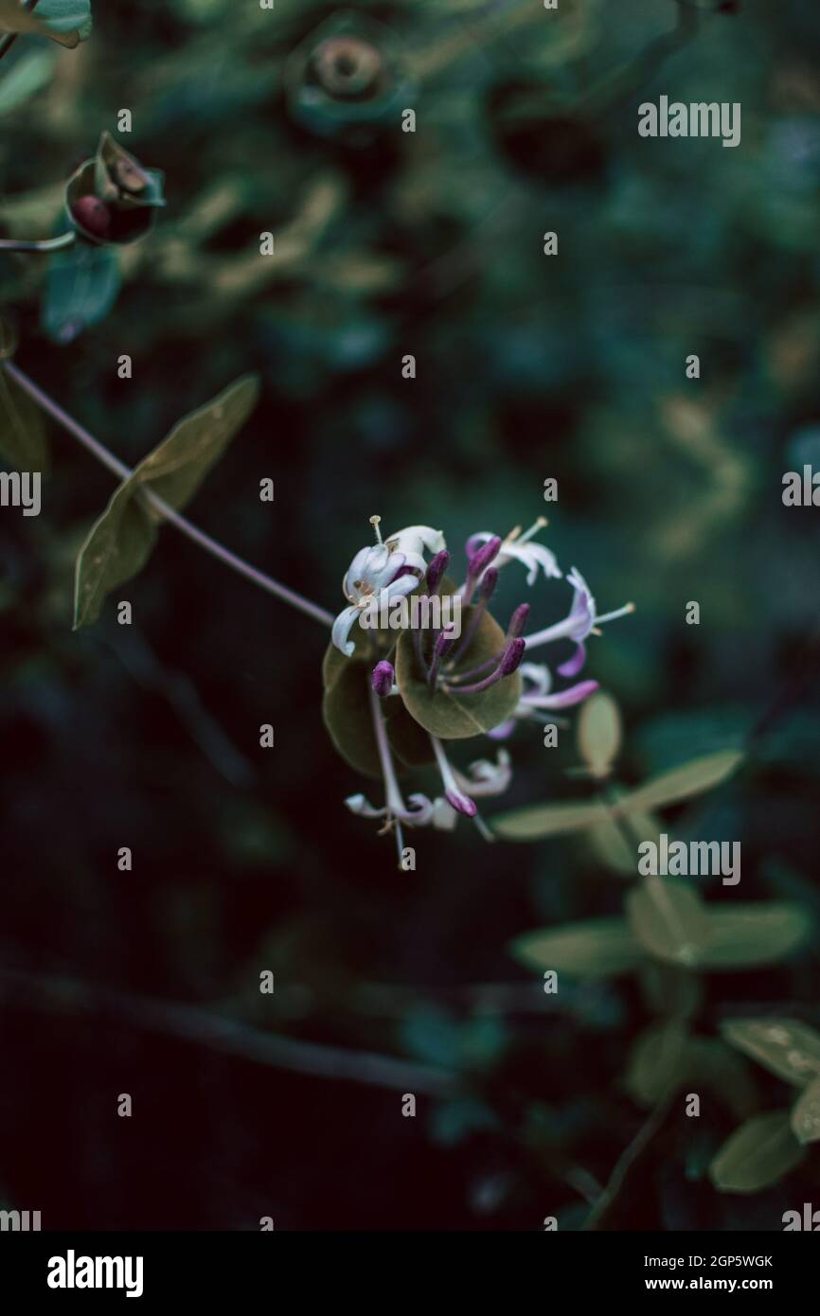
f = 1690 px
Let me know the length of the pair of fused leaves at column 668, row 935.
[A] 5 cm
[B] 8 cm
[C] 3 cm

[B] 8 cm

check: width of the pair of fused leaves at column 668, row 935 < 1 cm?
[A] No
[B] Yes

[A] No

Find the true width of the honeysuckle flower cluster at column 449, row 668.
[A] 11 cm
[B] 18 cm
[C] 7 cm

[C] 7 cm

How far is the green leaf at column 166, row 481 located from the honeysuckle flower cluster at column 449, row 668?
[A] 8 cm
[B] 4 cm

[A] 8 cm

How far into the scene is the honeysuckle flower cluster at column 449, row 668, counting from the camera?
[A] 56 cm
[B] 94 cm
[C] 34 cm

[C] 34 cm

